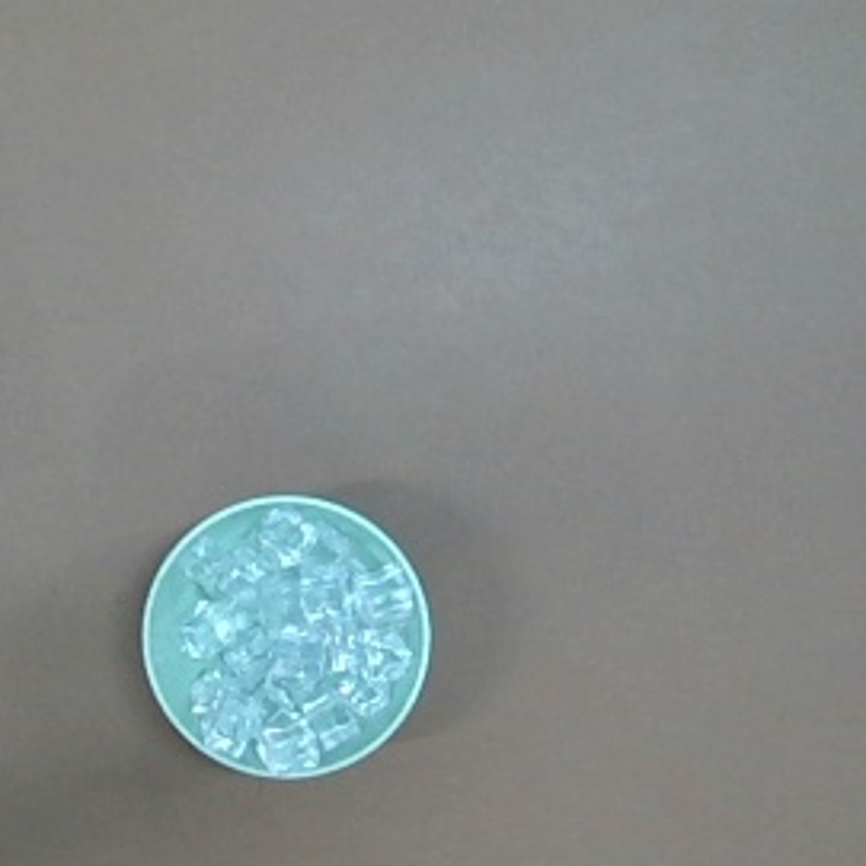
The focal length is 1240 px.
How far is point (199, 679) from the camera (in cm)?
60.0
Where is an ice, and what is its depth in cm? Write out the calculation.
Position in the image: (286, 640)
Endpoints: (288, 775), (303, 514)
Size in pixels = √((303 − 288)² + (775 − 514)²) = 261 px
Real size ≈ 12.5 cm
Distance from the camera = focal length × real size ÷ size in pixels = 1240 × 12.5 ÷ 261 = 59.4 cm
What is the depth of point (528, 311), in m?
0.613
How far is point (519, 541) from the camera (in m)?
0.625
